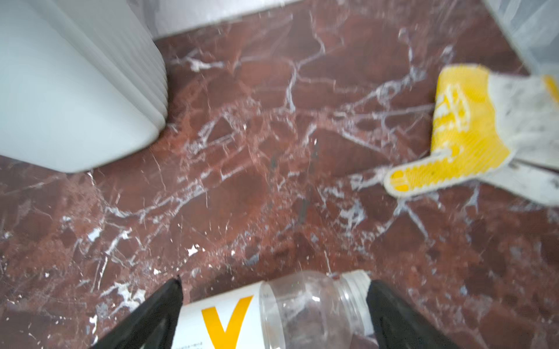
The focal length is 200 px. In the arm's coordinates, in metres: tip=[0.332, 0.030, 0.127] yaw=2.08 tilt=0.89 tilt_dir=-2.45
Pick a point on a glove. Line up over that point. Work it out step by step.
Glove: at (495, 118)
Spot straight below the gripper: (295, 276)
Offset right in the picture ≈ 0.207 m
Offset up in the picture ≈ 0.133 m
Picture right, in the arm's axes = (cos(yaw), sin(yaw)) = (cos(2.08), sin(2.08)) = (-0.487, 0.873)
Picture up, in the arm's axes = (-sin(yaw), cos(yaw)) = (-0.873, -0.487)
Move = offset right × picture right + offset up × picture up = 0.207 × (-0.487, 0.873) + 0.133 × (-0.873, -0.487) = (-0.217, 0.116) m
New position = tip + move = (0.332, 0.030) + (-0.217, 0.116) = (0.115, 0.146) m
Length of the move = √((-0.217)² + 0.116²) = 0.246 m
Lined up already (within 0.02 m)? 0.246 ≥ 0.02, so no
